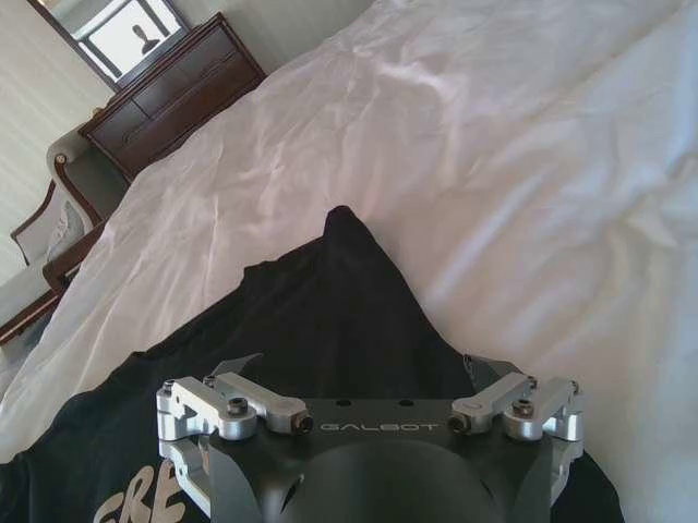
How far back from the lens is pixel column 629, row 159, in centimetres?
28.7 centimetres
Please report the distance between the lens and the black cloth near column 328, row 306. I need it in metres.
0.350 metres
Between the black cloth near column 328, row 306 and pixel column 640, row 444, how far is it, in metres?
0.223 metres
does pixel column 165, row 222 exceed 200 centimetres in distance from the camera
no
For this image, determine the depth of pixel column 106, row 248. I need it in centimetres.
93.7 centimetres
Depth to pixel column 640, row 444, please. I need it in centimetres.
18.3 centimetres
